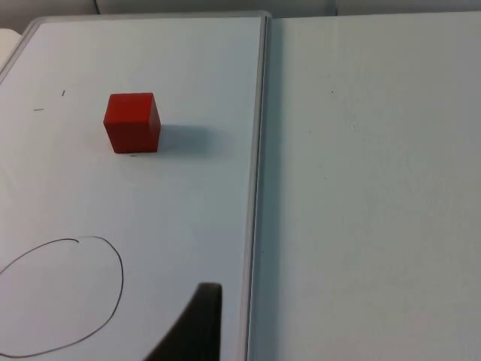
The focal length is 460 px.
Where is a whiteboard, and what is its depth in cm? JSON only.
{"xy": [188, 204], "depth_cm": 49.0}
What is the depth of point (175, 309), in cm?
41.2
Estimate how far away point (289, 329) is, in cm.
39.6
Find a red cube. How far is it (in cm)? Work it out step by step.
Position in the image: (133, 122)
Opposite edges: (131, 93), (132, 153)
Span in the image = sqrt((132 - 131)^2 + (153 - 93)^2) = 60 px
Physical span: about 6.9 cm
Distance from the camera = focal length * physical span / span in the image = 460 * 6.9 / 60 = 52.9 cm
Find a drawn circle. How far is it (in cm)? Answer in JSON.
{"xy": [113, 301], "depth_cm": 42.1}
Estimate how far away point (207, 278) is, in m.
0.430
